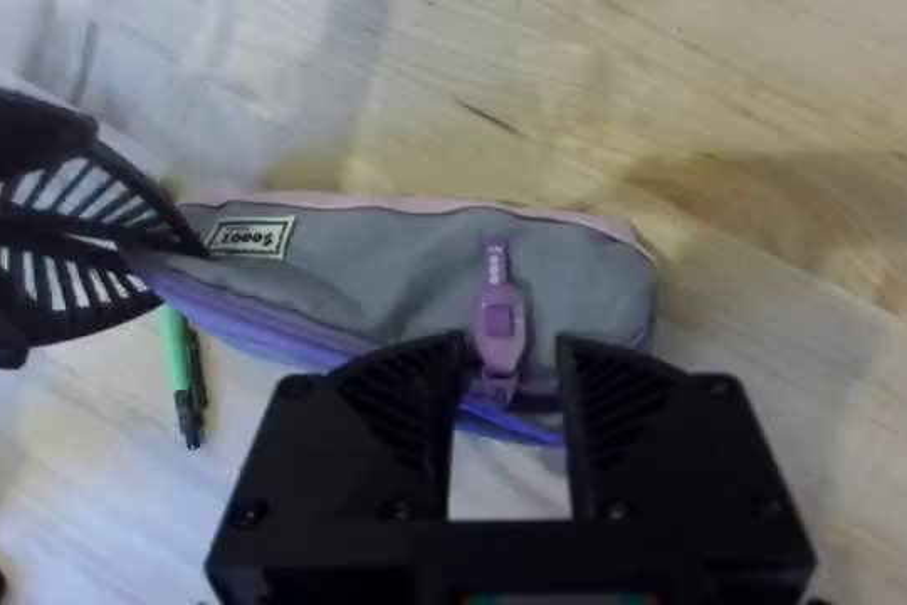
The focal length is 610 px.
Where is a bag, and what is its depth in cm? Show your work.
Position in the image: (336, 276)
Edge pixels: (140, 277), (647, 339)
Apparent size = √((647 − 140)² + (339 − 277)²) = 511 px
Actual size ≈ 18.7 cm
Depth = focal length × actual size ÷ apparent size = 610 × 18.7 ÷ 511 = 22.3 cm
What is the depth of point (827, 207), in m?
0.255
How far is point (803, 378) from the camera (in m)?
0.266
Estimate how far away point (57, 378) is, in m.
0.356
